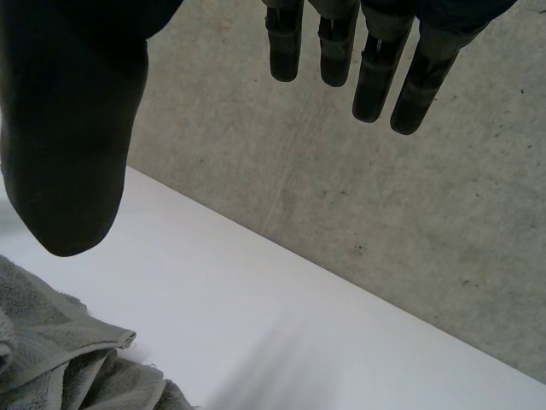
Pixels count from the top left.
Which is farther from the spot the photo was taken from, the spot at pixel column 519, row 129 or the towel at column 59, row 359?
the spot at pixel column 519, row 129
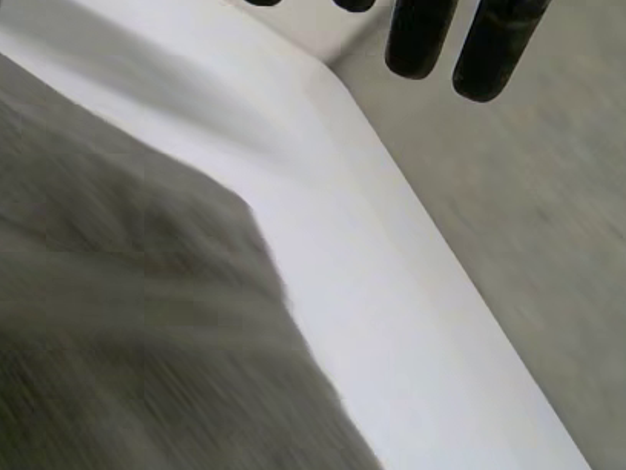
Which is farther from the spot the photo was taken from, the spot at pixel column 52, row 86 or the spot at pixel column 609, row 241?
the spot at pixel column 609, row 241
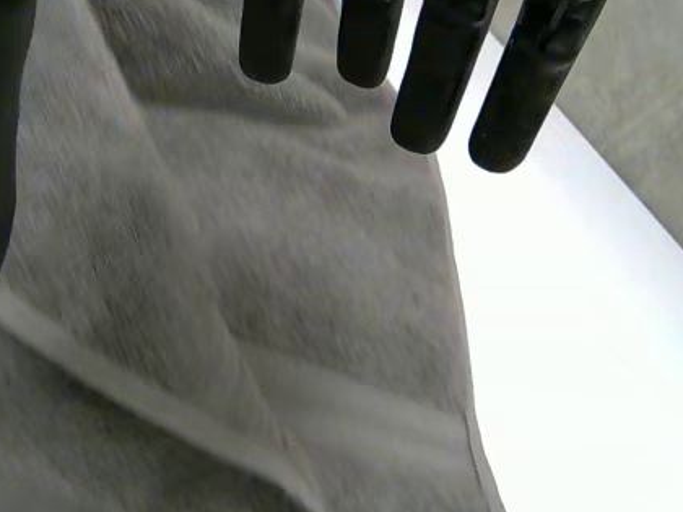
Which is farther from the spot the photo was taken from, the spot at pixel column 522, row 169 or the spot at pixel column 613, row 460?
the spot at pixel column 522, row 169
